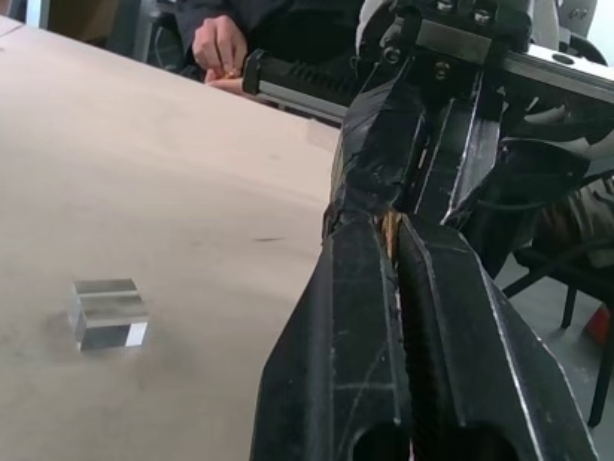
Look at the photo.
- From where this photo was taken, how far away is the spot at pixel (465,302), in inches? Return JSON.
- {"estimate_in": 2.7}
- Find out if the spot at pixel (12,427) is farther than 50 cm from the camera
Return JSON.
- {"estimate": false}
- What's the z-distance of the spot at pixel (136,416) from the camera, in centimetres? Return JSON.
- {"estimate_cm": 24.4}
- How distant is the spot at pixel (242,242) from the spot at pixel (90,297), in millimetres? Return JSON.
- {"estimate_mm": 131}
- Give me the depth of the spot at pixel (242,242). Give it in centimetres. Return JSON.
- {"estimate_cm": 38.9}
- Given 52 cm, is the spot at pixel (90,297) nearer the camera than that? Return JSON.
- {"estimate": true}
